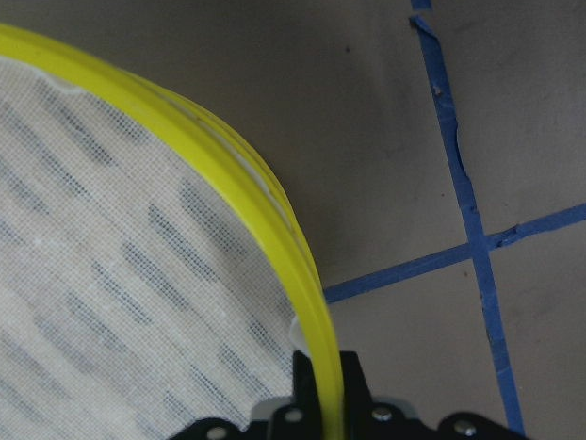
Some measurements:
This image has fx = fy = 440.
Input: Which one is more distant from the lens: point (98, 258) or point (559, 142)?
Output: point (559, 142)
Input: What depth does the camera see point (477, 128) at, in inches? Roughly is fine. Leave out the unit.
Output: 9
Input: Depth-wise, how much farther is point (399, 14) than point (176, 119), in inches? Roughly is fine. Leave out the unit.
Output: 5
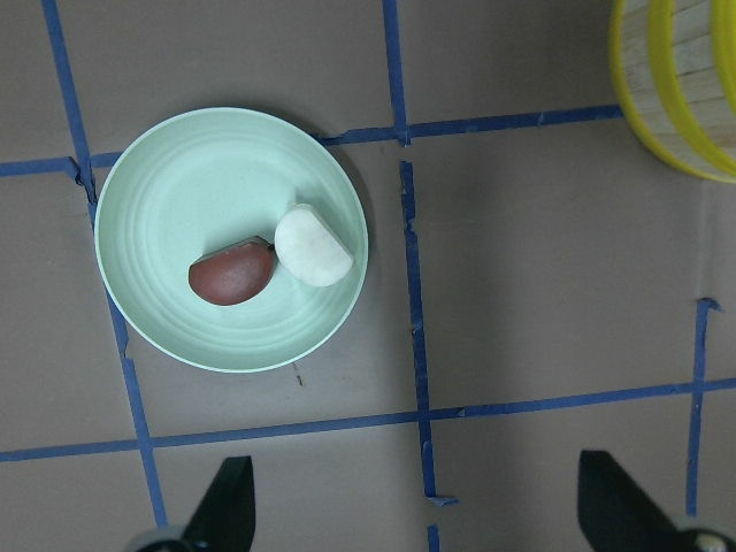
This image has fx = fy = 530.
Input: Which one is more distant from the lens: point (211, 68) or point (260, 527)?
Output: point (260, 527)
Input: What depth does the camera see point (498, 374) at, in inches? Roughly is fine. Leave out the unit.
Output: 18
